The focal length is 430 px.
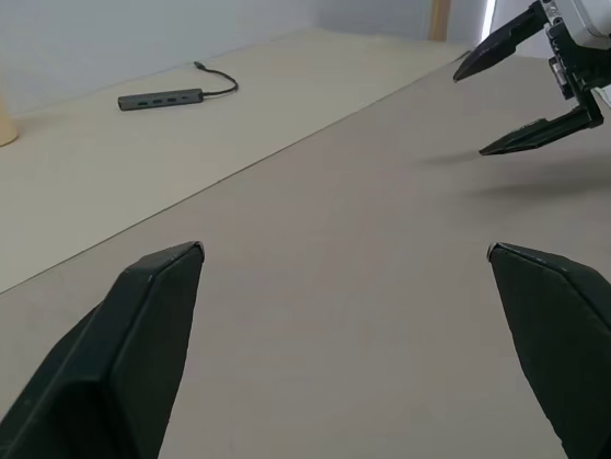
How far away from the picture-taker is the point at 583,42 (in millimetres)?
262

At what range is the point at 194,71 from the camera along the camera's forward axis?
74.8 cm

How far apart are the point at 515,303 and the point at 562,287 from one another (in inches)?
0.72

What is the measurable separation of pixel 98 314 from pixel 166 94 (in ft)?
1.946

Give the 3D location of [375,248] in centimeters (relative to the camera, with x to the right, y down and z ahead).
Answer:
(5.0, 1.3, 31.2)

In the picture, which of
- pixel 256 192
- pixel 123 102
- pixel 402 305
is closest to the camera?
pixel 402 305

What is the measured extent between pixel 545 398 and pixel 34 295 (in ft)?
1.040

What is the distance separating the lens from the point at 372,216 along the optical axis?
0.344 m

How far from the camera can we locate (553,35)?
289mm

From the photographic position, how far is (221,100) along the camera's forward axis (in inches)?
24.30

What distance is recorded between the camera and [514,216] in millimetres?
327

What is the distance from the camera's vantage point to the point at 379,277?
11.30 inches

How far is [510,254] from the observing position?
9.6 centimetres

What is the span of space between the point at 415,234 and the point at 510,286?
0.737 ft

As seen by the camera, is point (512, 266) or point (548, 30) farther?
point (548, 30)

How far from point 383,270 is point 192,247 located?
21.2 cm

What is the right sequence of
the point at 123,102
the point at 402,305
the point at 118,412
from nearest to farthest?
the point at 118,412
the point at 402,305
the point at 123,102

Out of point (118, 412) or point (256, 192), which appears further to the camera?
point (256, 192)

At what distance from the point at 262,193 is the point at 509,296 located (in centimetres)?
31.1

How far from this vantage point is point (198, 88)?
24.15 inches

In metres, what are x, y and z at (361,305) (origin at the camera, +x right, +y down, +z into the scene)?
(0.035, 0.047, 0.269)

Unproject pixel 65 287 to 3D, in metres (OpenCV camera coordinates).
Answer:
(-0.169, 0.041, 0.299)
